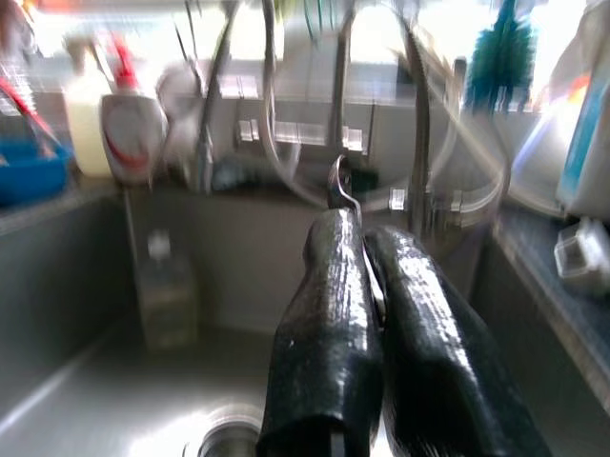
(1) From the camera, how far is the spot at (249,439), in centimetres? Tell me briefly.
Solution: The spot at (249,439) is at a depth of 41.6 centimetres.
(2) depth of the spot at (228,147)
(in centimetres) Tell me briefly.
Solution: The distance between the lens and the spot at (228,147) is 56.9 centimetres.
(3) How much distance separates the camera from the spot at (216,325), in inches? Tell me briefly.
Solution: Relative to the camera, the spot at (216,325) sits at a depth of 23.3 inches.
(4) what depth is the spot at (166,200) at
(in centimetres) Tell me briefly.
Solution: The spot at (166,200) sits 55.4 centimetres from the camera.
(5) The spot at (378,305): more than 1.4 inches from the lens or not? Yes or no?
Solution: Yes.
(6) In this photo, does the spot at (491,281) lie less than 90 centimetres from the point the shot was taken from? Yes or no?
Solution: Yes.
